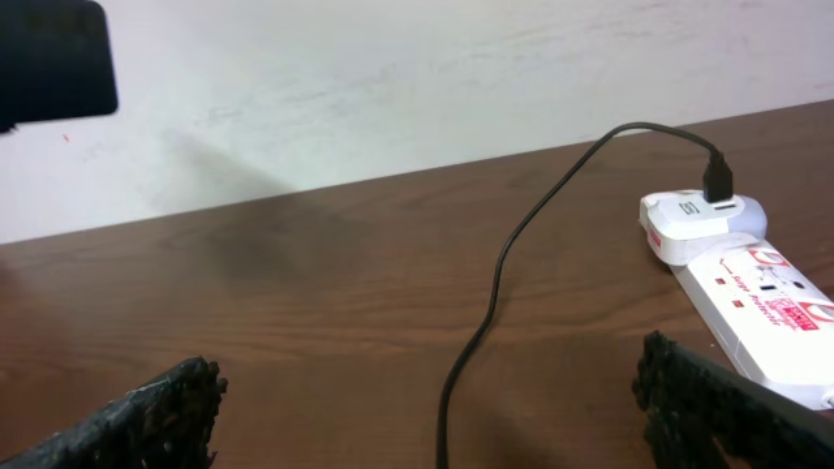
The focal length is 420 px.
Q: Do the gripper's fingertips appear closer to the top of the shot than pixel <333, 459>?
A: Yes.
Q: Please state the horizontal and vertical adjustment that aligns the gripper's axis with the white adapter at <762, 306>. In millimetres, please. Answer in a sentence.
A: The gripper should go 208 millimetres to the right and 73 millimetres down.
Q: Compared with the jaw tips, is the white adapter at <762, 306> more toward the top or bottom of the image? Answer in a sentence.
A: The white adapter at <762, 306> is nearer the top of the image than the jaw tips.
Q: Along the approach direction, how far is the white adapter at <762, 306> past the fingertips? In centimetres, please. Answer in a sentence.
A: Depth-wise, along the approach, the white adapter at <762, 306> lies in front of the fingers by 13.8 centimetres.
